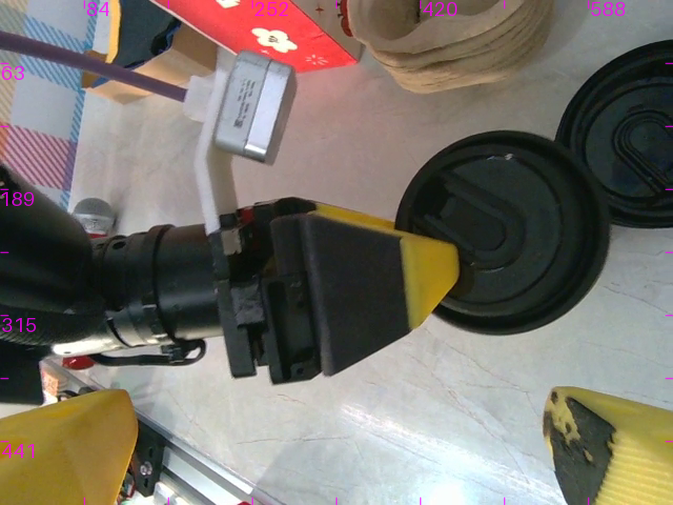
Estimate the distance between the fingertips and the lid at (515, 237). 11.1 centimeters
